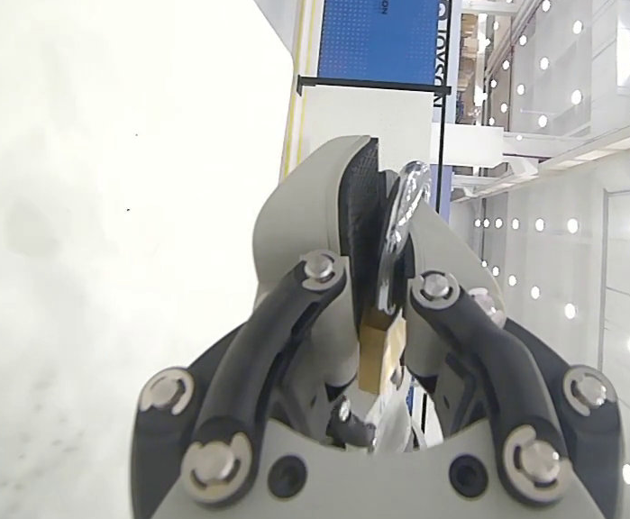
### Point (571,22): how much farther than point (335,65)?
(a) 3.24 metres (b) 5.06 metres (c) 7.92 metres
a

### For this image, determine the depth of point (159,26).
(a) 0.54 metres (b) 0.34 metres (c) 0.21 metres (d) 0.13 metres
b

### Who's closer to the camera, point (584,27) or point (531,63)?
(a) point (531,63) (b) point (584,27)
b

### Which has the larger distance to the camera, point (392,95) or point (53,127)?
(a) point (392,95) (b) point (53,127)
a

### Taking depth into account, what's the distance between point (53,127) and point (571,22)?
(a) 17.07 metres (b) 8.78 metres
b

